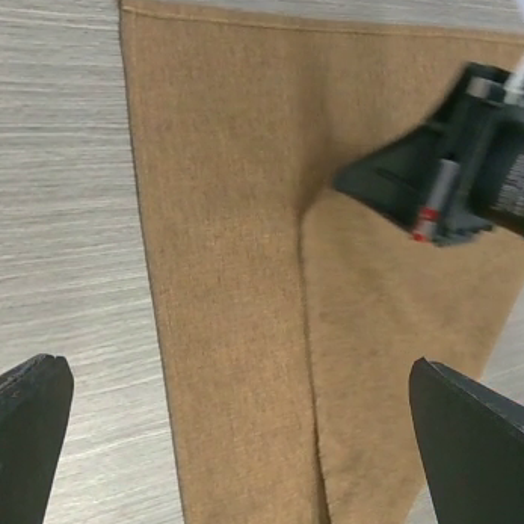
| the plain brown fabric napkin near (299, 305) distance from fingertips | 0.296 metres |
